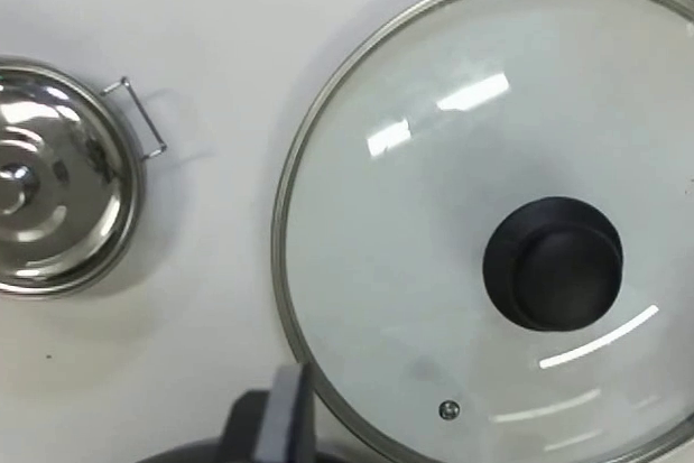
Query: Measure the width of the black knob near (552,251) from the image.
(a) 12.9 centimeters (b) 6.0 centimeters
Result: b
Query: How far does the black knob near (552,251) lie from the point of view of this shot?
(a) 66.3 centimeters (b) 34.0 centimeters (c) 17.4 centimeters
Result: b
